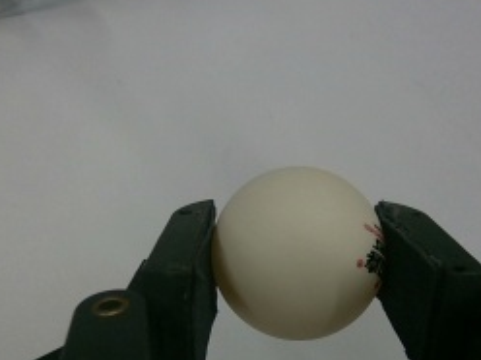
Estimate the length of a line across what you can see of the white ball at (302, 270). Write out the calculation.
True size ≈ 3.7 cm
Edge pixels: (282, 168), (315, 337)
Size in pixels = sqrt((315 - 282)^2 + (337 - 168)^2) = 172 px
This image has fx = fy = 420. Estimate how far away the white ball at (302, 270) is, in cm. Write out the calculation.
Depth = focal length * true size / size in pixels = 420 * 3.7 / 172 = 9.0 cm
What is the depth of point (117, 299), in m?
0.071
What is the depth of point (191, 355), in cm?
7.5
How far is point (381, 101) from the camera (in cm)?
26.7
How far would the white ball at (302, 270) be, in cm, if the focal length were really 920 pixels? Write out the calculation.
Depth = focal length * true size / size in pixels = 920 * 3.7 / 172 = 19.8 cm
